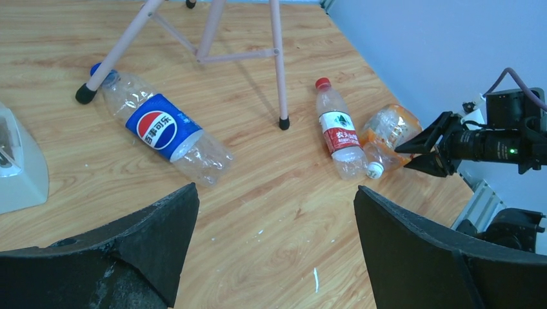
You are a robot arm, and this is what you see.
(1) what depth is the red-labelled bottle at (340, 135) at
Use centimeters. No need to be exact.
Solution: It's about 51 cm away.
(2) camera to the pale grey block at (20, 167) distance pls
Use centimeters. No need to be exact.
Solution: It's 26 cm away.
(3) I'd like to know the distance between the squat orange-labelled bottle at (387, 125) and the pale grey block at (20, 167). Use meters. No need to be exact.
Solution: 0.59 m or so.
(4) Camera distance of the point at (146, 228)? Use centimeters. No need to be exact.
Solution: Roughly 9 cm from the viewpoint.
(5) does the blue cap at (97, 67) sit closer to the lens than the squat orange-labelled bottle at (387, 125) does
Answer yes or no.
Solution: yes
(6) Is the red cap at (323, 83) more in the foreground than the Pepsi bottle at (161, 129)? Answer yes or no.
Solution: no
